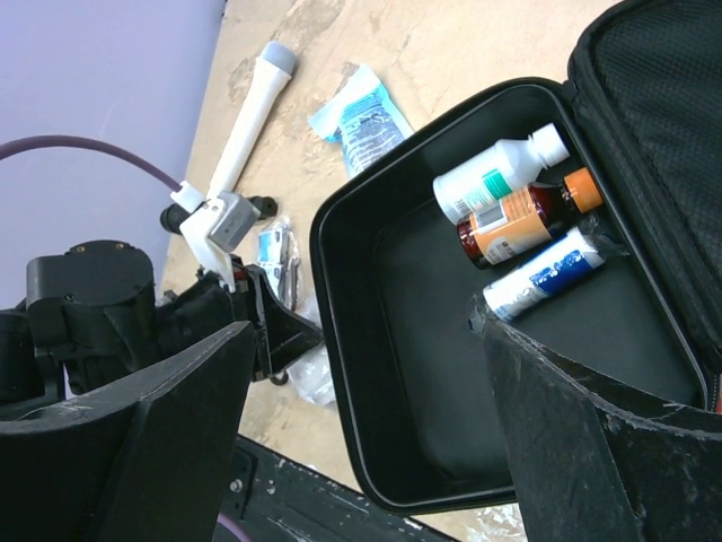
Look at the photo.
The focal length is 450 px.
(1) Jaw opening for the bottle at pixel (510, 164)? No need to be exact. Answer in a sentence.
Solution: The span of the bottle at pixel (510, 164) from edge to edge is 0.04 m.
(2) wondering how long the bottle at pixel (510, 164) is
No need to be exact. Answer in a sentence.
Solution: The actual length of the bottle at pixel (510, 164) is close to 0.10 m.
